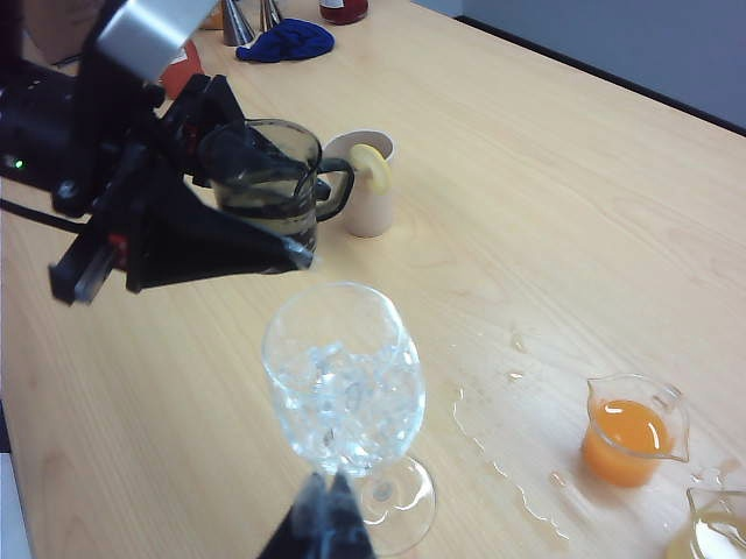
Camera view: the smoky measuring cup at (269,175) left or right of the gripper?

Left.

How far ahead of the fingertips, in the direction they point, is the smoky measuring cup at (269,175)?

About 17.4 cm.

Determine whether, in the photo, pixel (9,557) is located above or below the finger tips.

Below.

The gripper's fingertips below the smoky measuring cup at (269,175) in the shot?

Yes.

